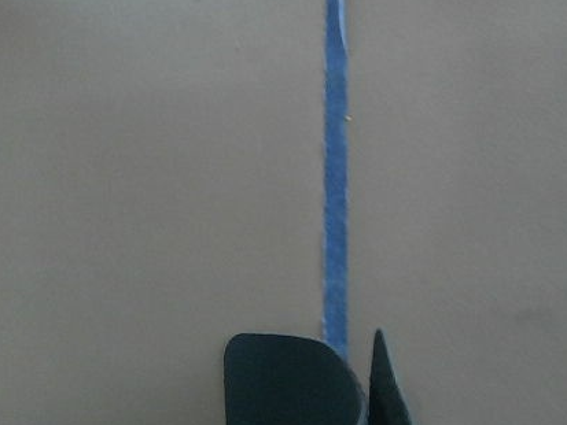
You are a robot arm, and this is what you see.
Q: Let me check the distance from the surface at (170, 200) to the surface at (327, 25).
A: Roughly 10.2 cm.
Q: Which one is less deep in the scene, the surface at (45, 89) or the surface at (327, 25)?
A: The surface at (327, 25).
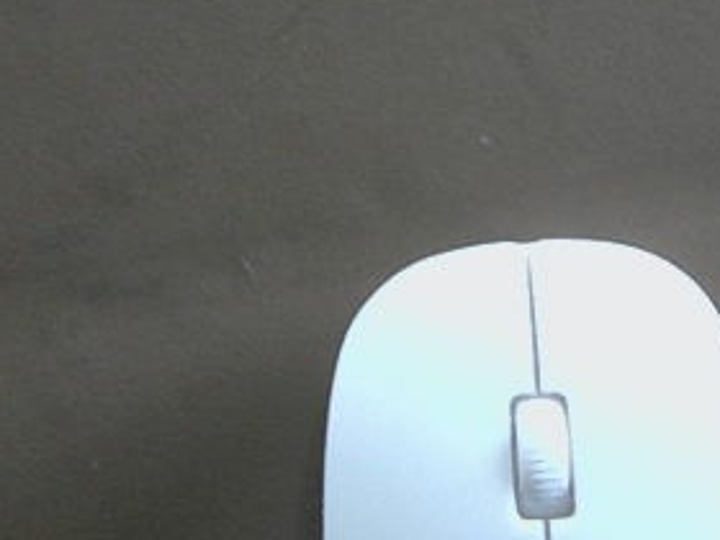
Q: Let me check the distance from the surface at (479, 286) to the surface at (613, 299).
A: Roughly 1.8 cm.
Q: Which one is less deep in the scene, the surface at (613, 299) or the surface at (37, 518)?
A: The surface at (613, 299).
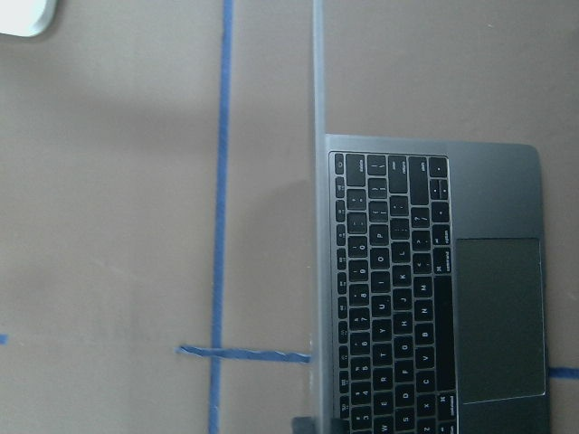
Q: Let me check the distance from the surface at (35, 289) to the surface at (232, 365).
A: Roughly 20.4 cm.
